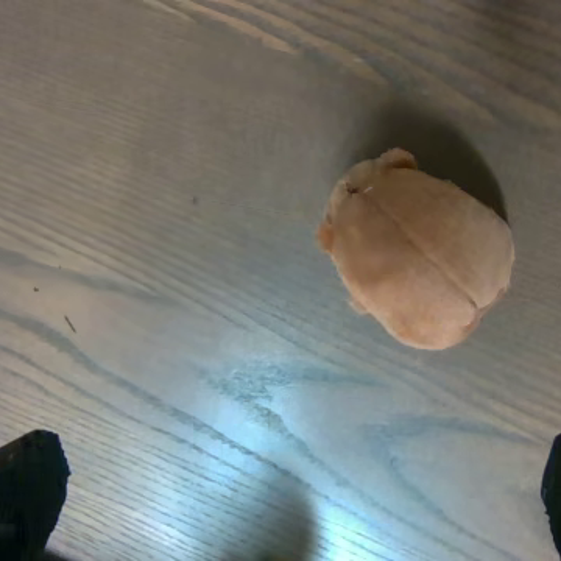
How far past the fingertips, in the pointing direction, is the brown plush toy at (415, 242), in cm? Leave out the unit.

16.1

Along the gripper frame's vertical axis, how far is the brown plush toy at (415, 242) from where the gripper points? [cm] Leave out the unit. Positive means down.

2.0

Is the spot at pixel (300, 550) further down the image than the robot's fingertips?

yes

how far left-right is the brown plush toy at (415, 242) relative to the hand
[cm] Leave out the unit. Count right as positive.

5.9

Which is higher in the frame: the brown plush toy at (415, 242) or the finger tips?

the brown plush toy at (415, 242)

